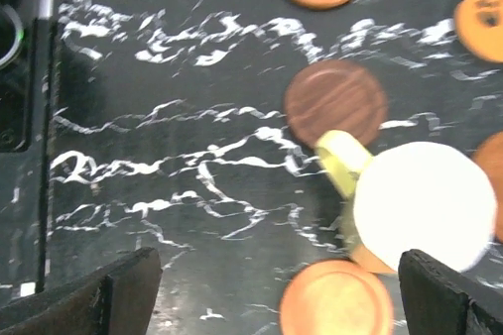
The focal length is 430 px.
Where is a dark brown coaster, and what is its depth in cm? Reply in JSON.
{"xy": [334, 97], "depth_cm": 38.0}
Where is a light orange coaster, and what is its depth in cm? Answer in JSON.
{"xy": [495, 28], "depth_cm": 40.8}
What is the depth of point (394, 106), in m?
0.389
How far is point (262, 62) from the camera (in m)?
0.390
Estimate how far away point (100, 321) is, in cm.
10.5
